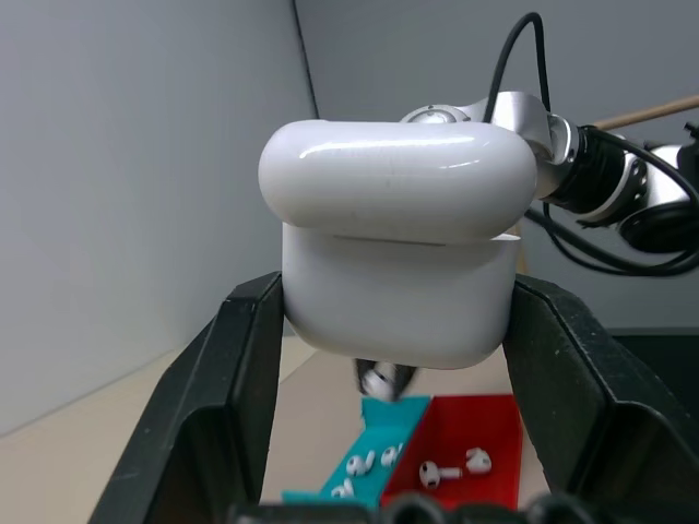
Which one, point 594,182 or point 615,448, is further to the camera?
point 594,182

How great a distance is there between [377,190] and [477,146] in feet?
0.06

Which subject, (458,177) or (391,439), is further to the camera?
(391,439)

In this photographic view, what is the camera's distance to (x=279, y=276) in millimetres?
99

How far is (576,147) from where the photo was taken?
297mm

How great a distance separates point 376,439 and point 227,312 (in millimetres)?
349

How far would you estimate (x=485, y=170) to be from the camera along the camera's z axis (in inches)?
2.75

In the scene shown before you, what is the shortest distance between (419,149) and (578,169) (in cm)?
28.6

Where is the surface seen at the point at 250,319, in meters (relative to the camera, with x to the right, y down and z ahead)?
(-0.017, 0.010, 0.076)

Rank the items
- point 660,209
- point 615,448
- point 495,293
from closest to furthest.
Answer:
point 615,448 < point 495,293 < point 660,209

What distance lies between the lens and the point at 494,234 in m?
0.08

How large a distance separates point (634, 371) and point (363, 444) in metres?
0.35

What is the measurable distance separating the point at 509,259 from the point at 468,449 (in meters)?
0.30

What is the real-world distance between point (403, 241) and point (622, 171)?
31.3 cm

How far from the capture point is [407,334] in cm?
8.9

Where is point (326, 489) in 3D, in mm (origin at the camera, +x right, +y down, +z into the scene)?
(-18, 175, 330)

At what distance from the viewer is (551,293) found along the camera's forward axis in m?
0.08

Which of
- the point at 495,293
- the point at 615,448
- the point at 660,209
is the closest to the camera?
the point at 615,448

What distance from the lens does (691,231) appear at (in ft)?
1.02

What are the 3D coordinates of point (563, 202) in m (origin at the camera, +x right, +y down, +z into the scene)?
(0.170, -0.049, 0.339)

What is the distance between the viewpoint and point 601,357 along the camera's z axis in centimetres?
6.3

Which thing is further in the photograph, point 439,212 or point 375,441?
point 375,441

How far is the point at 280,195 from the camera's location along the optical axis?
78 mm
